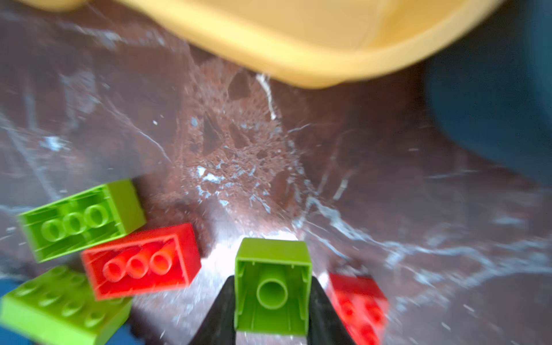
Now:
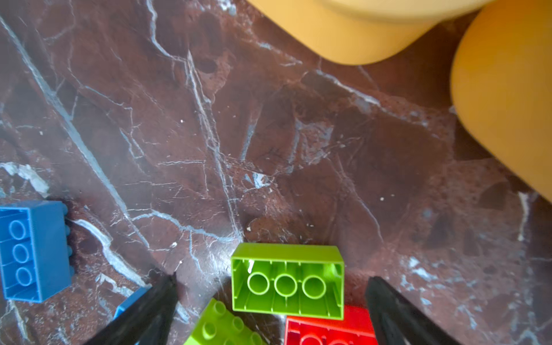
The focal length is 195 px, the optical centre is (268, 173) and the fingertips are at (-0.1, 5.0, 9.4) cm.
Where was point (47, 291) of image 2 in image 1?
out of view
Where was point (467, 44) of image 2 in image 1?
out of view
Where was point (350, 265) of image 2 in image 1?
[153, 192]
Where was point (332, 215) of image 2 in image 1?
[123, 153]
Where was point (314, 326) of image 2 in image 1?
[104, 251]
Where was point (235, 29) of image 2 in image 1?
out of view
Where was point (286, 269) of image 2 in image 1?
[67, 210]
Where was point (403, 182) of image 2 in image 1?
[165, 100]
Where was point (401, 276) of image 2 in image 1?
[196, 187]
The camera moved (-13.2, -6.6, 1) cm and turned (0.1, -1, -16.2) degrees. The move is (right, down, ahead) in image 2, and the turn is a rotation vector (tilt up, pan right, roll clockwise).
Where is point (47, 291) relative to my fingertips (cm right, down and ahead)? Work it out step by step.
In image 1: out of view, so can't triangulate
Depth by eye: about 13.9 cm
Right of the camera: about -15.9 cm
Down from the camera: about 7.9 cm
From the fingertips = (right, down, depth) - fingertips = (-15.9, 7.9, 13.9) - (-0.1, 5.0, 9.4) = (-15.8, 2.9, 4.5) cm
Between the fingers? no
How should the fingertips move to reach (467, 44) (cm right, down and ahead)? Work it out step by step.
In image 1: out of view, so can't triangulate
Depth by eye: about 9.0 cm
Right of the camera: about 9.2 cm
Down from the camera: about -5.6 cm
From the fingertips = (right, down, depth) - fingertips = (9.2, -5.6, 9.0) - (-0.1, 5.0, 9.4) = (9.3, -10.6, -0.4) cm
Between the fingers? no
